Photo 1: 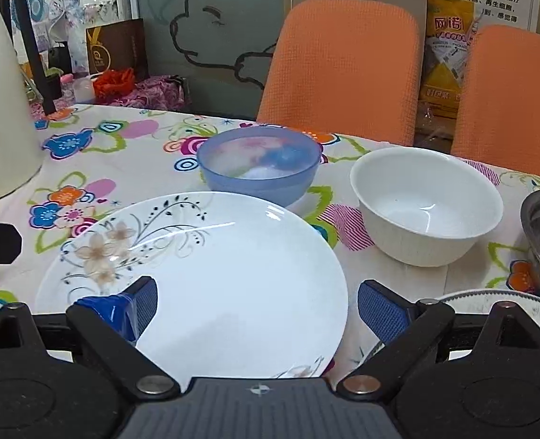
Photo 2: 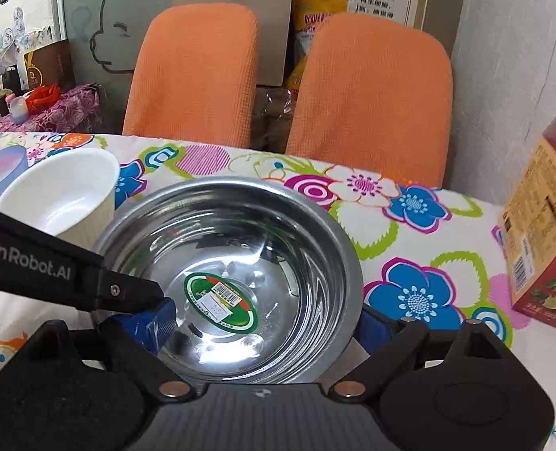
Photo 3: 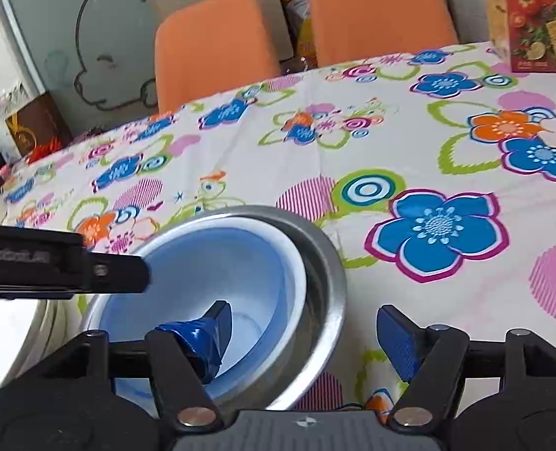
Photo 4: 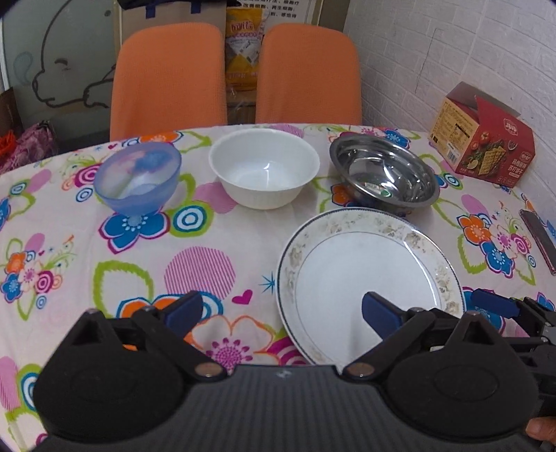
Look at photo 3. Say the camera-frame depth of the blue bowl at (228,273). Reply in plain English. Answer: That's 188 mm.
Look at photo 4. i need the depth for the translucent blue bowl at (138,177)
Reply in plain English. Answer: The translucent blue bowl at (138,177) sits about 283 mm away.
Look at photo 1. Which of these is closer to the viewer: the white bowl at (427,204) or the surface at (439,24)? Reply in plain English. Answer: The white bowl at (427,204).
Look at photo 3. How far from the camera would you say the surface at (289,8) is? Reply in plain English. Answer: Maybe 1145 mm.
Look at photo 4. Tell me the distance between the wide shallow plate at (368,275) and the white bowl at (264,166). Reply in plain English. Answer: About 179 mm.
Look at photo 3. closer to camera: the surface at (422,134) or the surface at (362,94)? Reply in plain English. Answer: The surface at (422,134) is the nearer one.
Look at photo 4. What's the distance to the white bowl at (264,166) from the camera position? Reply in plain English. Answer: Looks like 315 mm.
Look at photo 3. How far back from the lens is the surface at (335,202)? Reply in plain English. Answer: Looks like 272 mm.
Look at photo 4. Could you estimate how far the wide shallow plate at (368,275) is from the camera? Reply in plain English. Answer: I'd estimate 243 mm.
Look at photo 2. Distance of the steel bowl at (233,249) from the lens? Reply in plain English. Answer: 180 mm from the camera.
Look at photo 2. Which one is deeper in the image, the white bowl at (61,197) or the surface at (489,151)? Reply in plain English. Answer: The surface at (489,151) is the more distant one.
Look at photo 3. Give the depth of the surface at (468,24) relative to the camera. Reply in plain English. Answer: About 960 mm from the camera.
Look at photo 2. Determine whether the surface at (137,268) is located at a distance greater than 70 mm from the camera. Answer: Yes
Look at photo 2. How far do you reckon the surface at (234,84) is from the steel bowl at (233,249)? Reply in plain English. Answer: Close to 576 mm.
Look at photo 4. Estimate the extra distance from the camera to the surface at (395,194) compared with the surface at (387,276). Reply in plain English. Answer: It's 82 mm farther away.
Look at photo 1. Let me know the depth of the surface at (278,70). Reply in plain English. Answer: That's 811 mm.
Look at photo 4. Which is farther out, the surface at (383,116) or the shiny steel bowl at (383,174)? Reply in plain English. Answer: Probably the surface at (383,116).
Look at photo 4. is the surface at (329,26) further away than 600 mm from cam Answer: Yes
